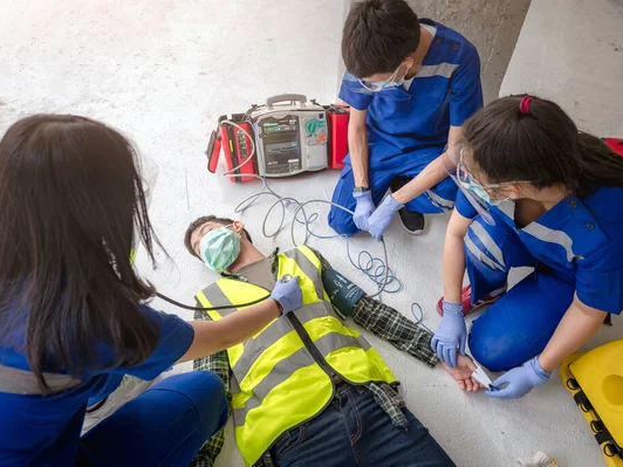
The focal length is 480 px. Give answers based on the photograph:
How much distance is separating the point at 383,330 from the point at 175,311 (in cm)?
74

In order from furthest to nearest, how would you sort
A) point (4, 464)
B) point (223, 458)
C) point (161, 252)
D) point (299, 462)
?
point (161, 252), point (223, 458), point (299, 462), point (4, 464)

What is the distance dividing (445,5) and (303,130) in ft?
2.43

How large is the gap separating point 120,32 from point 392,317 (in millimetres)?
2518

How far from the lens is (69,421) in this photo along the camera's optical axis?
989 mm

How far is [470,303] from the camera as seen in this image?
1.69 metres

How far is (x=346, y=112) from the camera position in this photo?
6.65ft

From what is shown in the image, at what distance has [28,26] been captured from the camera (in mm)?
3007

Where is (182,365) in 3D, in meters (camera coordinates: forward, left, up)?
(1.60, 0.43, -0.44)

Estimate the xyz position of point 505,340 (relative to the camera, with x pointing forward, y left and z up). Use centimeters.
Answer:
(147, -60, -33)

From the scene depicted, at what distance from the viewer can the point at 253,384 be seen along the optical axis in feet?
4.51

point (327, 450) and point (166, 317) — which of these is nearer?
point (166, 317)

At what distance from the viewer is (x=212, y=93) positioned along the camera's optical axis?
8.50 ft

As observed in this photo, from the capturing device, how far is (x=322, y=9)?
322 cm

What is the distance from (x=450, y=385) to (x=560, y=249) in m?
0.58

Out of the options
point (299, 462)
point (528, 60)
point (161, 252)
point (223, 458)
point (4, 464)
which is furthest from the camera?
point (528, 60)

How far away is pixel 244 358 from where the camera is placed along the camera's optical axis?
4.70 feet

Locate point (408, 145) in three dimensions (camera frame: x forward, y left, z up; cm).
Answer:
(186, -38, 34)

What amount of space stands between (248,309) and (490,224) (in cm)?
74

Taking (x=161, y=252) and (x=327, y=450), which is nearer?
(x=327, y=450)

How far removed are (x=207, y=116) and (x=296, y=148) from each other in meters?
0.66

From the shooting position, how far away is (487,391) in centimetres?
148

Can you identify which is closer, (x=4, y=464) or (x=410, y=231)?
(x=4, y=464)
